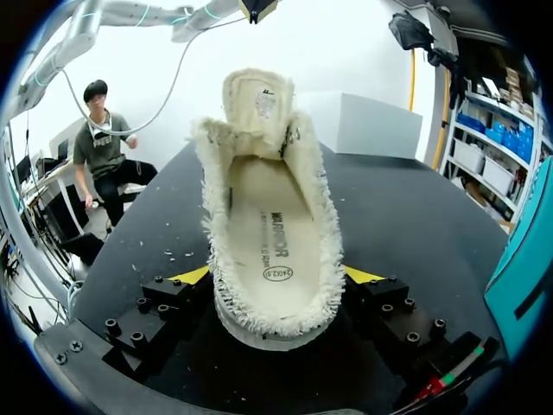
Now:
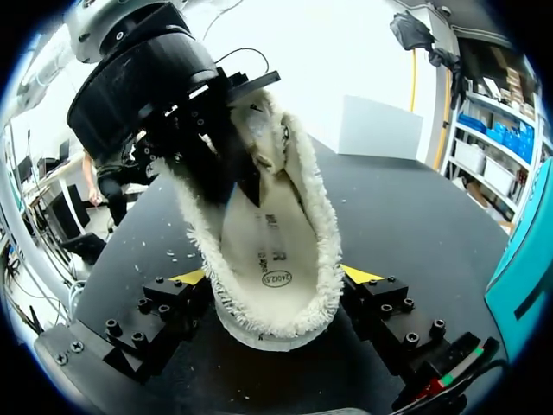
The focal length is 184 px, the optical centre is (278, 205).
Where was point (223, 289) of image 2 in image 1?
[224, 286]
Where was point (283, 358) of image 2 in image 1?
[282, 358]
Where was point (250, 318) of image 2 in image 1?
[252, 317]
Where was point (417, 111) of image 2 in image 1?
[416, 110]
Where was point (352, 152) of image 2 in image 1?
[351, 151]
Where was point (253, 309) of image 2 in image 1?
[255, 308]
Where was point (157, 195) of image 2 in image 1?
[155, 195]
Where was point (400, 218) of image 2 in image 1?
[399, 217]
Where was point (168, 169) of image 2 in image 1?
moved
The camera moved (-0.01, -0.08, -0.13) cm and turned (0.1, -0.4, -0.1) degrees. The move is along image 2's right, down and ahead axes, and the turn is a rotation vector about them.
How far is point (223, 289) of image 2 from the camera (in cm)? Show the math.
Match in image 1: (224, 286)
Lens distortion: too large to triangulate
Depth: about 8.2 cm
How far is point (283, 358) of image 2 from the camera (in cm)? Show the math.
Match in image 1: (282, 358)
Lens distortion: too large to triangulate
Depth: about 7.7 cm
